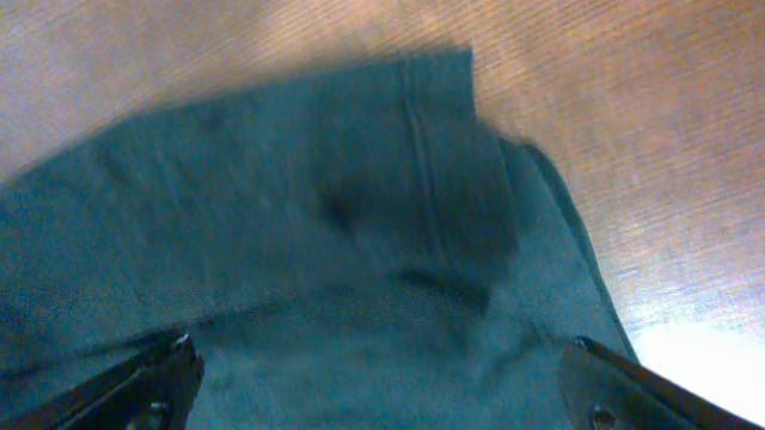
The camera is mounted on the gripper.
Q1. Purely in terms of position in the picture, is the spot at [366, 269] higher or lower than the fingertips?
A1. Higher.

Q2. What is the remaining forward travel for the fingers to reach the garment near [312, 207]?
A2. 60 millimeters.

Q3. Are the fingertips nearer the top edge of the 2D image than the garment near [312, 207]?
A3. No.

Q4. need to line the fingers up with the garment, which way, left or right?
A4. Left.

